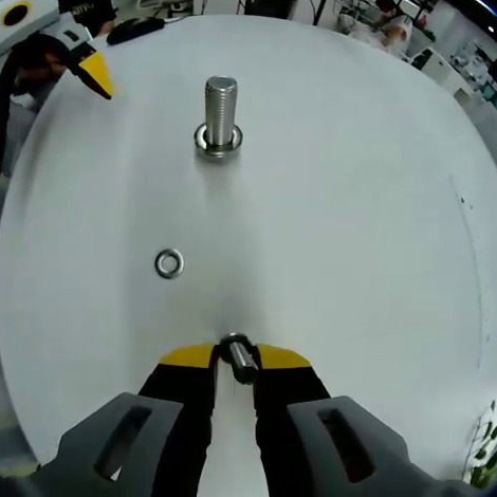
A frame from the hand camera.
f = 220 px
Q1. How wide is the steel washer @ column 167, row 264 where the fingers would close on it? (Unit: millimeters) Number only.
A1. 20

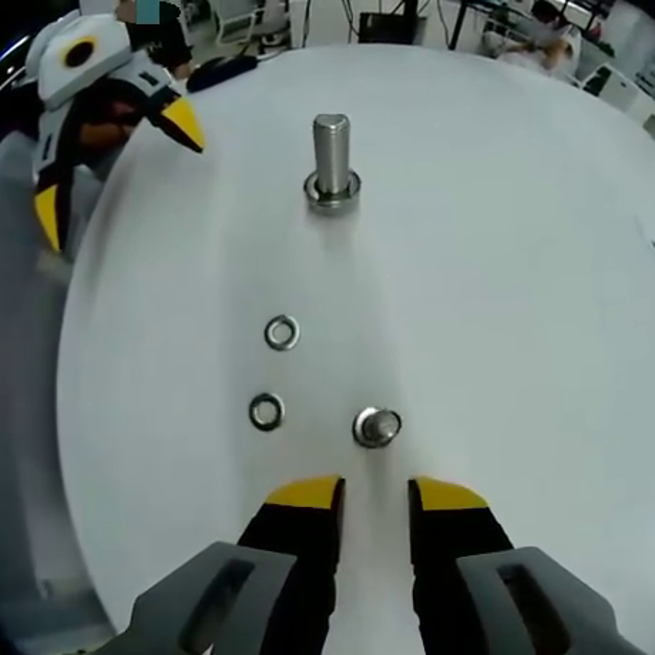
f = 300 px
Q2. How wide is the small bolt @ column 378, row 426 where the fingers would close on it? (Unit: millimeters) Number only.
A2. 24

